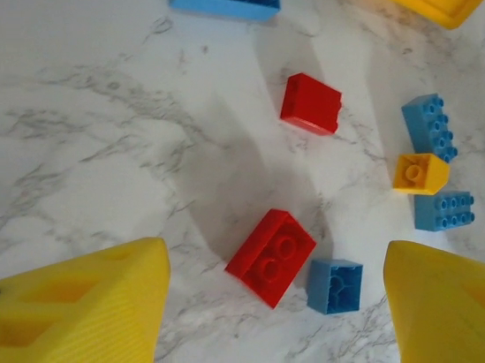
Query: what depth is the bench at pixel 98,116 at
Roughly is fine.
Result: It's roughly 17 centimeters from the lens.
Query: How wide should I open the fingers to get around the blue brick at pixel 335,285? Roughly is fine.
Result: Something like 4 centimeters.
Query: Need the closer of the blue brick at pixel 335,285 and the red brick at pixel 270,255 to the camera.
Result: The red brick is nearer the lens.
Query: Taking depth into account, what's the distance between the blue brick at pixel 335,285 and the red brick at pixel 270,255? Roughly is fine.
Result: 6 centimeters or so.
